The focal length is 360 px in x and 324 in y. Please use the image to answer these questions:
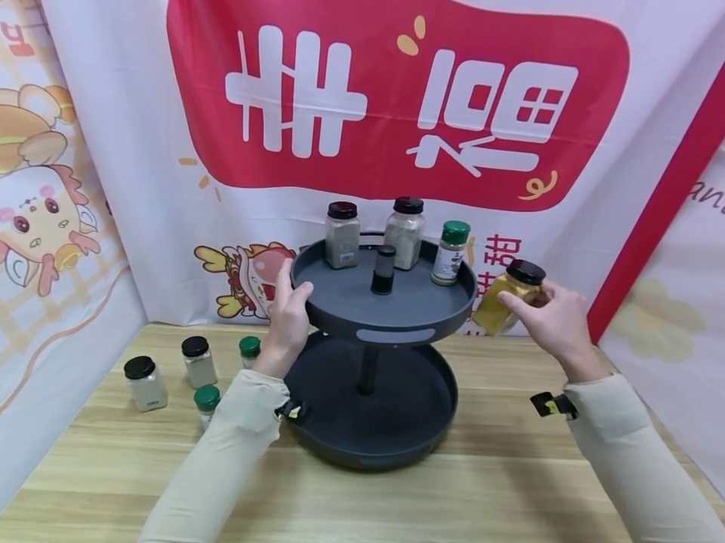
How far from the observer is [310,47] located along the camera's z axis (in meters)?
0.511

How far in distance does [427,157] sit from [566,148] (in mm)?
220

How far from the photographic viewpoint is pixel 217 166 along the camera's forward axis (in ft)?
1.983

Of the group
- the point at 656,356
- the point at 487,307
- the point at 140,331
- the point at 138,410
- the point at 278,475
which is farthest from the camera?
the point at 140,331

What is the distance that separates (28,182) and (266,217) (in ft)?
1.136

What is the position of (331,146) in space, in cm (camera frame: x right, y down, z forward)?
(-5.1, -22.8, 59.4)

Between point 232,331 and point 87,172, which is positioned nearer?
point 87,172

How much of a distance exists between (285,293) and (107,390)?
471 mm

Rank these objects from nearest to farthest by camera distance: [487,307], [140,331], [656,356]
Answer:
1. [487,307]
2. [656,356]
3. [140,331]

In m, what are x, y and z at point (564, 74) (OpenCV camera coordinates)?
(0.298, -0.324, 0.551)

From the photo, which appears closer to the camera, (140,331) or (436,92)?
(436,92)

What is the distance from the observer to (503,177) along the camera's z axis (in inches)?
25.20

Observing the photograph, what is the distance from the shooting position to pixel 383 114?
566 millimetres

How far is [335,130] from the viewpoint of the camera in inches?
22.63

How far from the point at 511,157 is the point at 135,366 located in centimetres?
72.6

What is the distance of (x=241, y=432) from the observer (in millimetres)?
367

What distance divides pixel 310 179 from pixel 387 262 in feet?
0.824

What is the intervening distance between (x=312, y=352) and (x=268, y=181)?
0.372m

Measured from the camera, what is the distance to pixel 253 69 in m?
0.528

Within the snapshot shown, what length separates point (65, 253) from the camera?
553mm

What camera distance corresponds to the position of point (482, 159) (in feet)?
2.044

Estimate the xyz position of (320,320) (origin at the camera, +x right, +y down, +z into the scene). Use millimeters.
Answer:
(-51, 65, 428)

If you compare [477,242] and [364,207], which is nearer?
[364,207]
